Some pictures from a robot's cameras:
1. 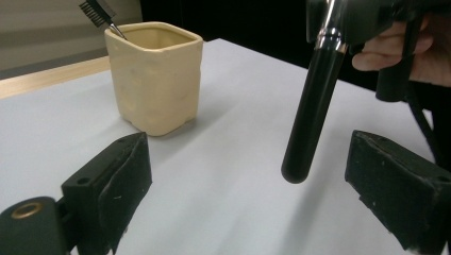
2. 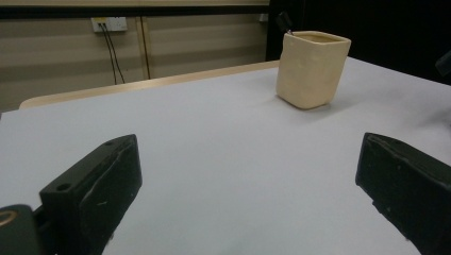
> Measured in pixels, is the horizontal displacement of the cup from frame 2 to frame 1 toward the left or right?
left
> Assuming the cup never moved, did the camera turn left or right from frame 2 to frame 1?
right
